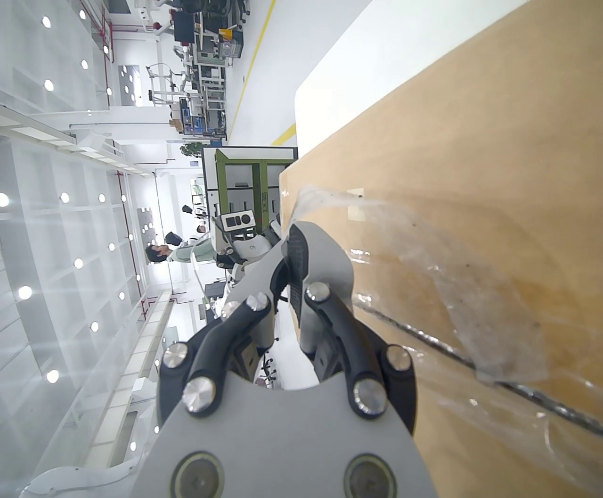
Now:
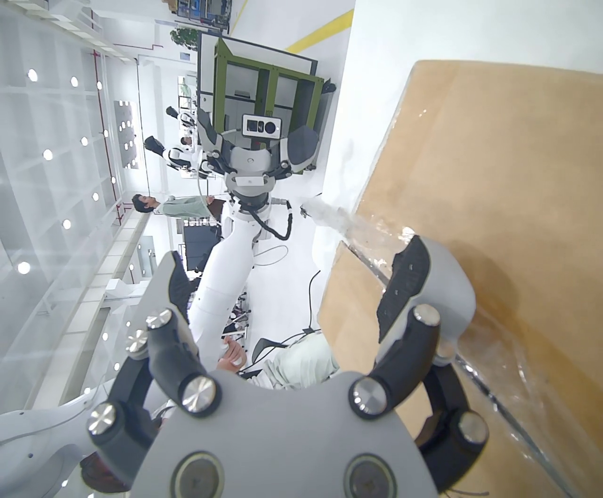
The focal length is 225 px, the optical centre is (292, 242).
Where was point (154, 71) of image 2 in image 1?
[169, 180]
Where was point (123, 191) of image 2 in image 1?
[147, 286]
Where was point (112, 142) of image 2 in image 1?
[136, 243]
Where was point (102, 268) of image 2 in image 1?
[129, 368]
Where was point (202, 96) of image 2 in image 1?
[209, 192]
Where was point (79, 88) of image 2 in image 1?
[106, 203]
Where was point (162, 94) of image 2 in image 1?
[178, 196]
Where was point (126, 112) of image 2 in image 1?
[148, 216]
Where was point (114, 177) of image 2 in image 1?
[139, 274]
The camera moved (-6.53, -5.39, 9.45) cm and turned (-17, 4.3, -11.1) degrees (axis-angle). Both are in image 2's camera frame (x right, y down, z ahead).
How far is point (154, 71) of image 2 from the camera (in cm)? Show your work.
Same point in image 1: (169, 180)
Lens distortion: too large to triangulate
Estimated depth: about 516.0 cm
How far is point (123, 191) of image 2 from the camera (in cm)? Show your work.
Same point in image 1: (147, 286)
Lens distortion: small
Corrected for the turn = (147, 286) rotated by (17, -4.3, 11.1) degrees = (121, 187)
Disparity in y = 187 - 191 = -4 px, too small to triangulate
Estimated depth: about 613.8 cm
